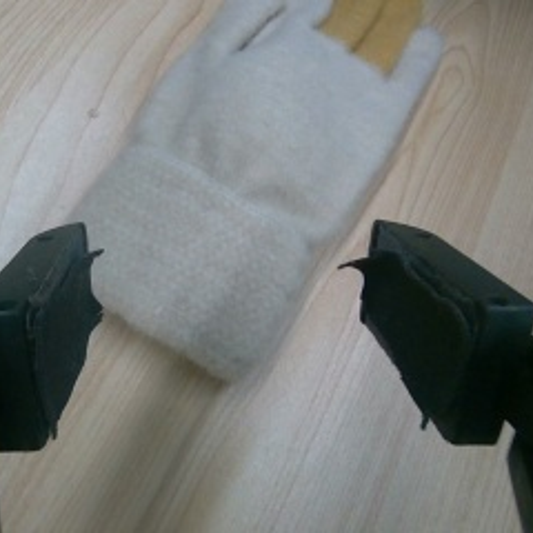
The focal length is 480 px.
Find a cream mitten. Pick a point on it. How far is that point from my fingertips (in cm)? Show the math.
Where the fingertips would meet: at (219, 245), depth: about 10.8 cm
Cream mitten: at (216, 209), depth: about 15.4 cm
Ahead = object depth - fingertip depth = 15.4 - 10.8 = 4.6 cm
Right of the fingertips: about 0.1 cm
Down from the fingertips: about -1.3 cm
Total distance = sqrt(ahead^2 + right^2 + down^2) = sqrt(4.6^2 + 0.1^2 + (-1.3)^2) = 4.8 cm
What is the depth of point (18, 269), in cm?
8.5
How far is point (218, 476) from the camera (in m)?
0.145
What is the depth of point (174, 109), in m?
0.170
